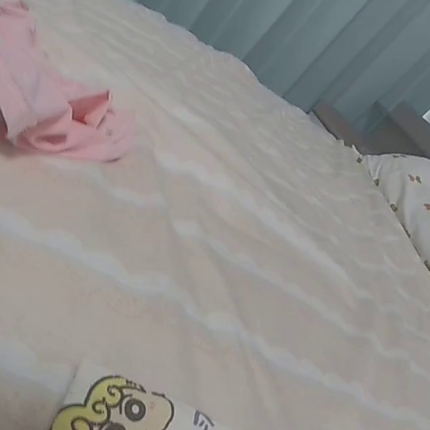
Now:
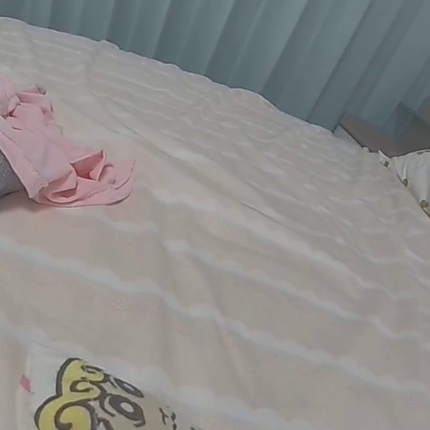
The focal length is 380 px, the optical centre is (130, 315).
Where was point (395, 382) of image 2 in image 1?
[393, 409]
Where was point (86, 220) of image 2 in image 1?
[77, 179]
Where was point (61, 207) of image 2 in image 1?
[44, 157]
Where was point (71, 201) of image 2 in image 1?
[58, 151]
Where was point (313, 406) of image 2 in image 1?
out of view
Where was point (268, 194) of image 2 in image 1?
[267, 177]
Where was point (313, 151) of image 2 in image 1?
[298, 136]
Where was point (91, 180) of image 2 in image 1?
[86, 126]
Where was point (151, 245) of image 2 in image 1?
[159, 225]
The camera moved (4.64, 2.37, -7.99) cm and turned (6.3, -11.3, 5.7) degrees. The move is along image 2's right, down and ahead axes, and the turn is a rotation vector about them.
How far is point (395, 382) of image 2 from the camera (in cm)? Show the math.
Same point in image 1: (393, 409)
Lens distortion: too large to triangulate
Estimated depth ≈ 31.4 cm
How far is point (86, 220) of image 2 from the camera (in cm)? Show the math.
Same point in image 1: (77, 179)
Lens distortion: too large to triangulate
Estimated depth ≈ 33.5 cm
